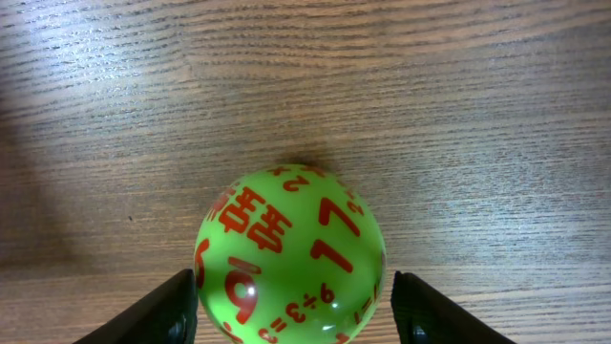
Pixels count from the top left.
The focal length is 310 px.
Q: Checking: how far is the surface at column 417, row 63 from my camera right now? I need it in meters. Number only.
A: 0.115
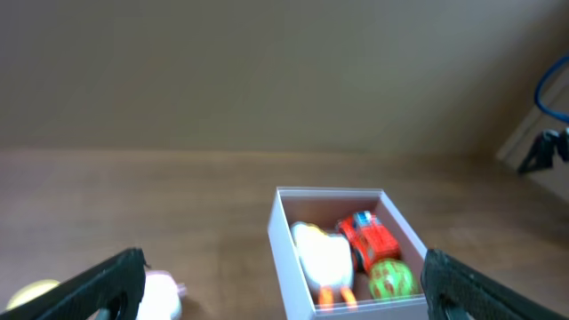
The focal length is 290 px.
Q: Checking: how far is the surface at column 394, row 40 from my camera right now? I need it in meters. Number only.
A: 0.625
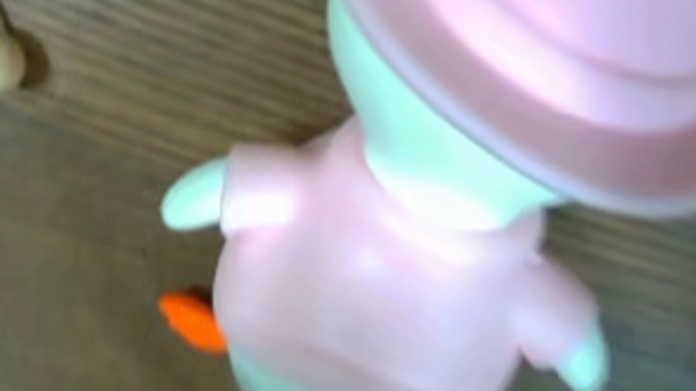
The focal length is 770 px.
Q: Checking: how far is the surface at column 188, row 86 from my camera right now? I need it in meters. Number only.
A: 0.144
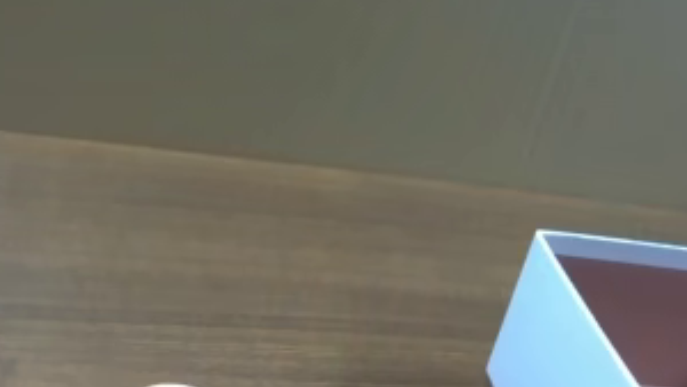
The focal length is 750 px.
Q: Checking: how far is the surface at column 569, row 175 from my camera right now? I need it in meters. Number only.
A: 0.663
